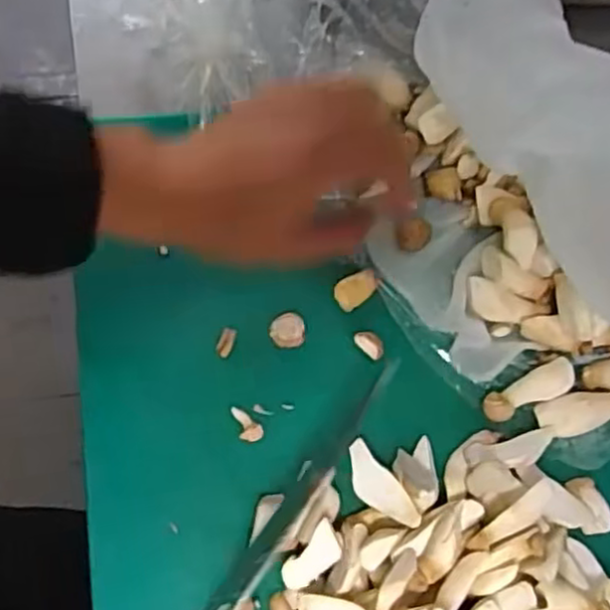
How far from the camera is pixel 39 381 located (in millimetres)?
1299

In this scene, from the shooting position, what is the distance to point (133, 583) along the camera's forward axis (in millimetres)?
377

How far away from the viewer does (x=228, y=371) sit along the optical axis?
42.0 cm

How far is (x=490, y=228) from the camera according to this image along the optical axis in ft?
1.477

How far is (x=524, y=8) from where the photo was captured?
377 millimetres

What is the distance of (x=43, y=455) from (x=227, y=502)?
3.268 ft

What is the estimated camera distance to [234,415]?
412 mm

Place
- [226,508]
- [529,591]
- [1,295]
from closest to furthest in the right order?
[529,591] → [226,508] → [1,295]

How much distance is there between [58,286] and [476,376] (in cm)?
104.2

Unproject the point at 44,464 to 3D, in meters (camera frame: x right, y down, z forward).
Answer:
(-0.470, 0.288, 1.273)

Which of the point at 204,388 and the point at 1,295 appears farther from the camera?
the point at 1,295

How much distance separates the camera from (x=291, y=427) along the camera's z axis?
0.410 metres

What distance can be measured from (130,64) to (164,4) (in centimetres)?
6.7

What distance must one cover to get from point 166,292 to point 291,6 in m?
0.180

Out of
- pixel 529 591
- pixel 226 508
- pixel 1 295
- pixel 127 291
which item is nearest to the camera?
pixel 529 591

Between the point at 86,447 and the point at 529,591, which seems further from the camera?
the point at 86,447

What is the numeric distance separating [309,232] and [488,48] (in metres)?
0.133

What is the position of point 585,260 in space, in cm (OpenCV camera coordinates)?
(14.7, -2.3, 37.3)

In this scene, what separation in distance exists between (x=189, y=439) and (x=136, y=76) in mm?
276

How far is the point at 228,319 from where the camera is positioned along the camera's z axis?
42.9 centimetres

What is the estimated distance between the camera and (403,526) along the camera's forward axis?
37.9cm

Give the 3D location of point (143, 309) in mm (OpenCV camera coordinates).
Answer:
(-98, 3, 435)

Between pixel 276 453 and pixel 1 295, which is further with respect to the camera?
pixel 1 295
